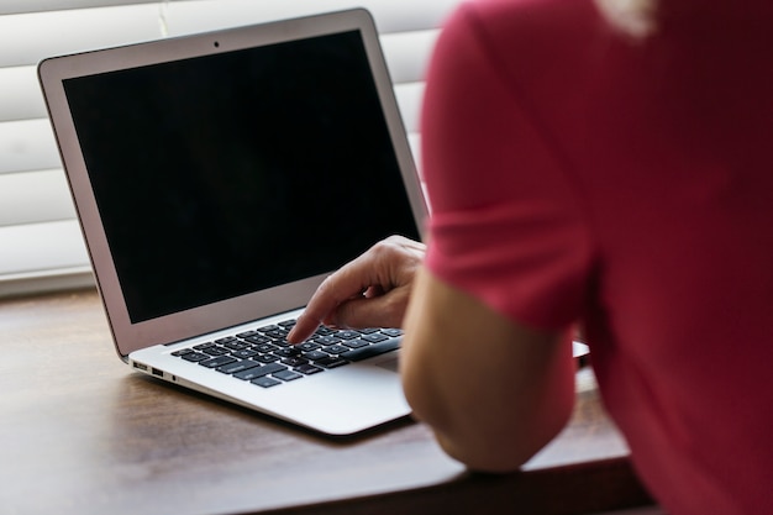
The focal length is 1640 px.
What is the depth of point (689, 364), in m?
0.832
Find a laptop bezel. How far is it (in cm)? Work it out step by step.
Position in the image: (194, 50)
Opposite edges: (98, 287), (353, 9)
Size in the image = √((353 - 98)² + (287 - 9)²) = 377 px
Real size ≈ 27.5 cm
Distance from the camera = focal length × real size / size in the image = 1640 × 27.5 / 377 = 119.6 cm
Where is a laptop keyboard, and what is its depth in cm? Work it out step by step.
Position in the image: (285, 357)
Opposite edges: (172, 355), (399, 342)
Size in the image = √((399 - 172)² + (355 - 342)²) = 227 px
Real size ≈ 15.6 cm
Distance from the camera = focal length × real size / size in the image = 1640 × 15.6 / 227 = 112.7 cm
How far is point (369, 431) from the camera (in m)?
0.994
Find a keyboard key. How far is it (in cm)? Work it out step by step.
Position in the image: (372, 350)
Opposite edges: (341, 357), (401, 341)
Size in the image = √((401 - 341)² + (357 - 341)²) = 62 px
Real size ≈ 4.3 cm
Distance from the camera = focal length × real size / size in the image = 1640 × 4.3 / 62 = 113.7 cm
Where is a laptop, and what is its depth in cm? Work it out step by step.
Position in the image: (242, 205)
Opposite edges: (183, 38), (320, 431)
Size in the image = √((320 - 183)² + (431 - 38)²) = 416 px
Real size ≈ 30.7 cm
Distance from the camera = focal length × real size / size in the image = 1640 × 30.7 / 416 = 121.0 cm
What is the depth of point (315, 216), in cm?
126.5
